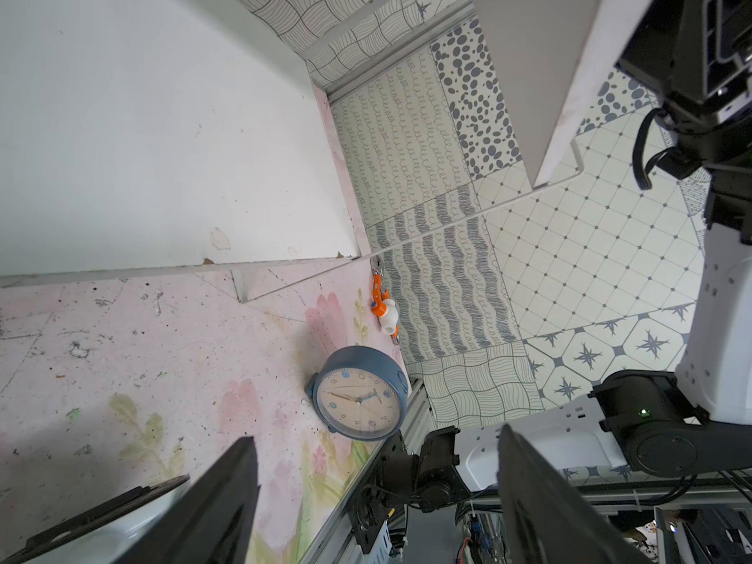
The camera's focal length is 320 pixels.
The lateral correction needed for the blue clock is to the left.
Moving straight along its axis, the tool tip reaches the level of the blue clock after 23.9 cm.
